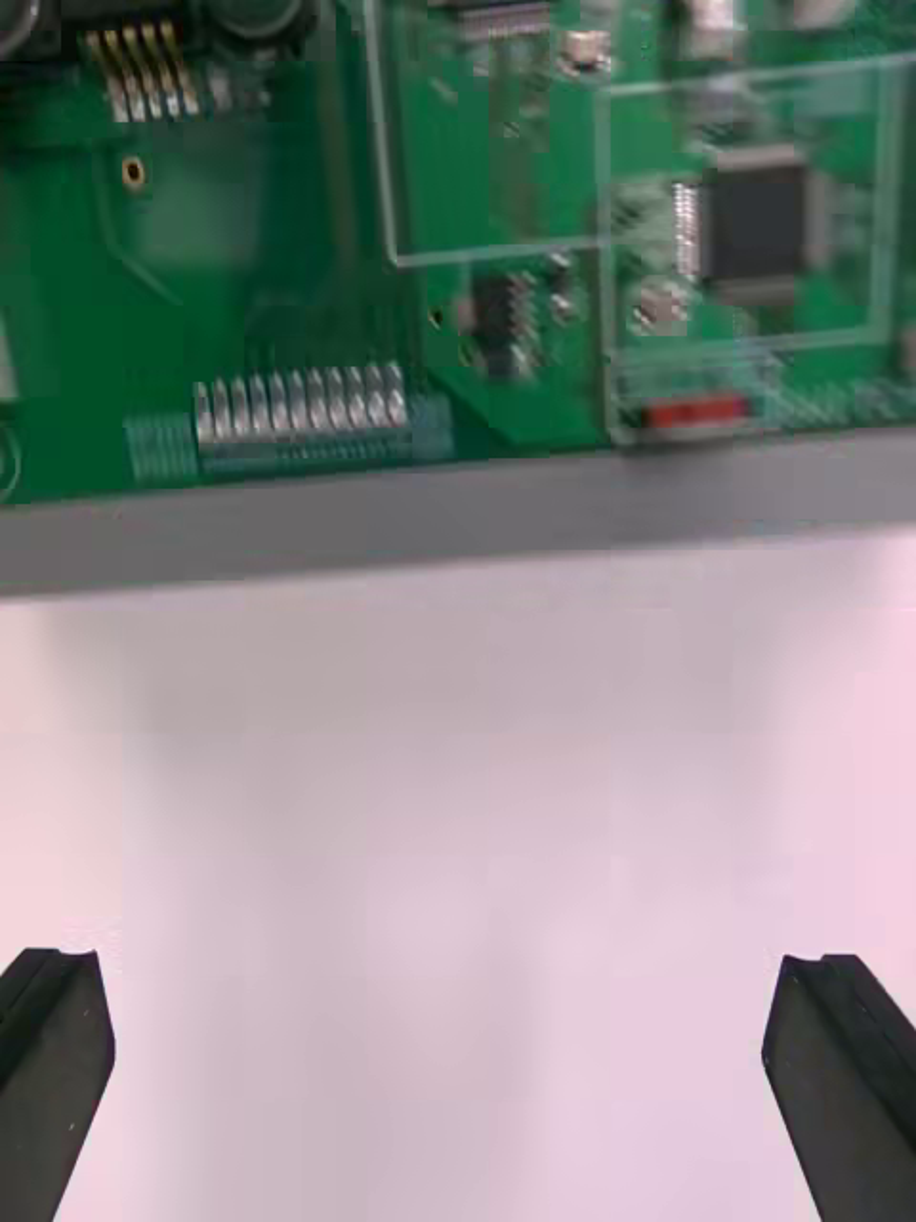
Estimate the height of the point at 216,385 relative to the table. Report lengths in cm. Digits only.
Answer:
13.8
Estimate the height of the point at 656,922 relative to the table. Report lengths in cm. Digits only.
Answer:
0.0
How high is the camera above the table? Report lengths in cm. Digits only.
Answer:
21.7
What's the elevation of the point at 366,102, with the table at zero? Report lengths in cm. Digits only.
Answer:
13.9
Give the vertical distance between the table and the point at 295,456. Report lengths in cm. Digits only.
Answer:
13.7
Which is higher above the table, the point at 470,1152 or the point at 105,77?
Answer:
point at 105,77
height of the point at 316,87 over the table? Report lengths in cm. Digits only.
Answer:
13.9
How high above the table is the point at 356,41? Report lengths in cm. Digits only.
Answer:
13.9
